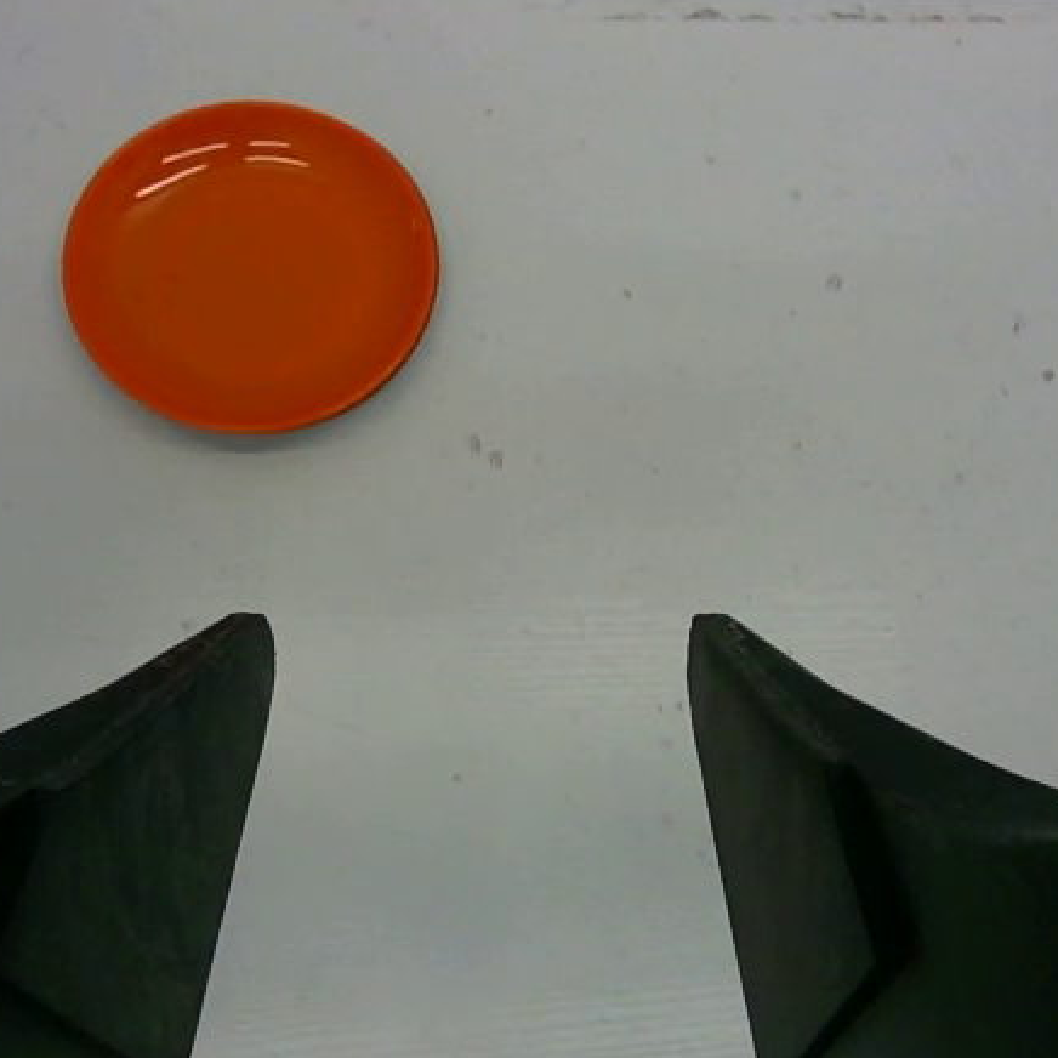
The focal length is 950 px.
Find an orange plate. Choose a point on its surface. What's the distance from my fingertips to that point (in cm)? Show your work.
Where the fingertips would meet: at (476, 634), depth: about 14.9 cm
Orange plate: at (248, 265), depth: about 40.2 cm
Ahead = object depth - fingertip depth = 40.2 - 14.9 = 25.3 cm
Right of the fingertips: about -10.7 cm
Down from the fingertips: about -12.8 cm
Distance = sqrt(ahead^2 + right^2 + down^2) = sqrt(25.3^2 + (-10.7)^2 + (-12.8)^2) = 30.3 cm
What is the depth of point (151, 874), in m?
0.10
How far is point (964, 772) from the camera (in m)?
0.08
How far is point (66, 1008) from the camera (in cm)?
8.3
